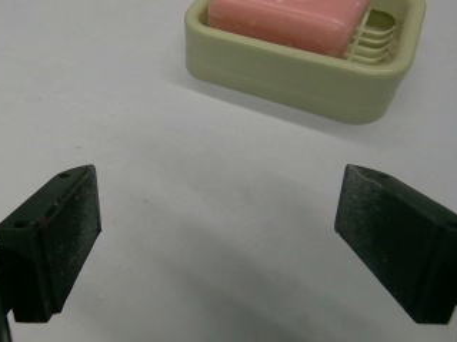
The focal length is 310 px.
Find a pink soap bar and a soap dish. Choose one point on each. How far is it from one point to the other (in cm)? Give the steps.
Pink soap bar: at (312, 24), depth ≈ 15.2 cm
Soap dish: at (340, 89), depth ≈ 15.5 cm
Offset across the image ≈ 3.5 cm
Depth offset = 15.5 - 15.2 = 0.3 cm
Total distance = √(offset across the image² + depth offset²) = √(3.5² + 0.3²) = 3.5 cm
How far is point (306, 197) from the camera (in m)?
0.148
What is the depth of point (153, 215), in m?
0.149
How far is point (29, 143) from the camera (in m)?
0.180
